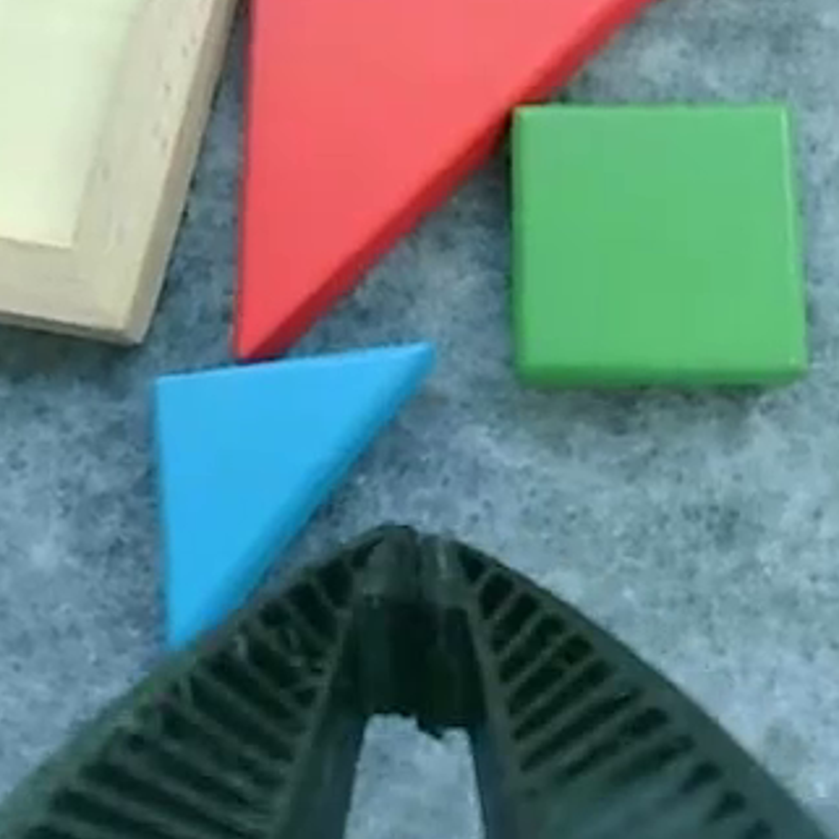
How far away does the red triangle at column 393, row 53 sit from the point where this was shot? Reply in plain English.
It's roughly 6 in from the lens.

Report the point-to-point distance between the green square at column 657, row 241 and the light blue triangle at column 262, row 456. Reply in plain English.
2 in or so.

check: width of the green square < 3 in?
Yes.

